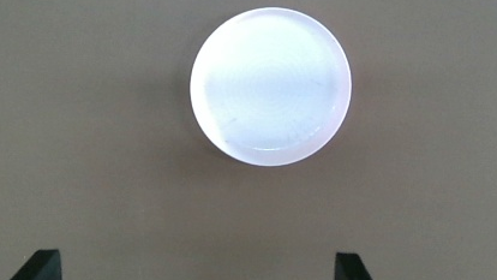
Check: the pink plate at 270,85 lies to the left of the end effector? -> No
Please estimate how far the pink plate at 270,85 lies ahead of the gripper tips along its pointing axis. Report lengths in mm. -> 389
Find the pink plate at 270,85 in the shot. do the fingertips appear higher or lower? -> Lower
